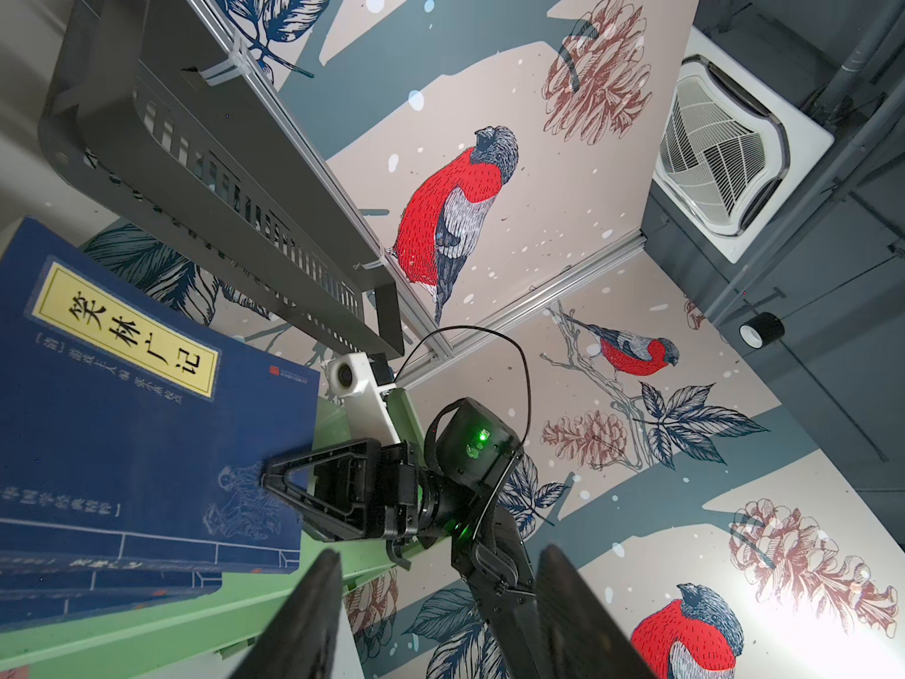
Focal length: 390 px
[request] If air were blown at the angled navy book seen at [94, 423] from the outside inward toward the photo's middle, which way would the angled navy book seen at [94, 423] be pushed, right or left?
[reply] Right.
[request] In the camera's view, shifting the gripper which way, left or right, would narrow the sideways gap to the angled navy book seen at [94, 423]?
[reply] Left.
